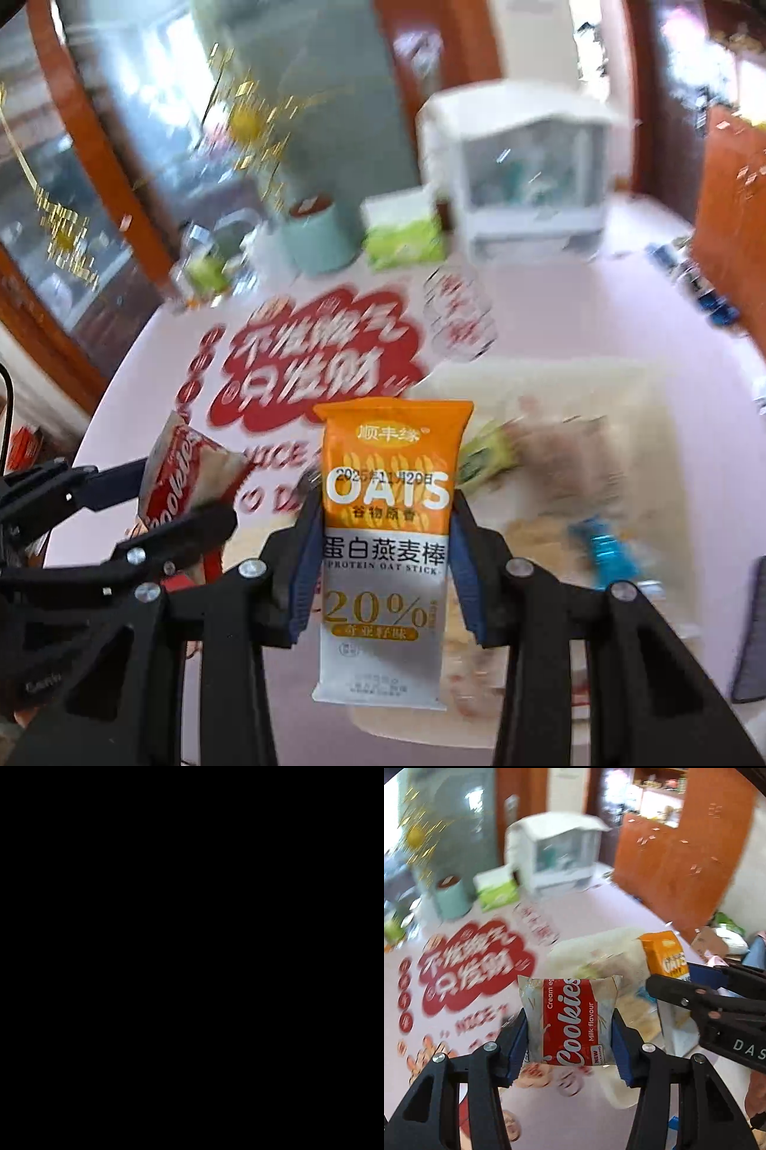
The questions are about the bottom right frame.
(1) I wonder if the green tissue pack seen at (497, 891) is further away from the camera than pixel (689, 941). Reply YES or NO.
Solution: NO
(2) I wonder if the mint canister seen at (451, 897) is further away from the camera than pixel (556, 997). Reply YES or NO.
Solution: YES
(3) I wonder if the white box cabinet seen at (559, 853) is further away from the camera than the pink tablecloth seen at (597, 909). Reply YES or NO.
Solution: NO
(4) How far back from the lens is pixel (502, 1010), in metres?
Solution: 0.34 metres
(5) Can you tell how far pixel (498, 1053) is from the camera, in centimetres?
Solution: 7 centimetres
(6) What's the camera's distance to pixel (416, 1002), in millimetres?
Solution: 306 millimetres
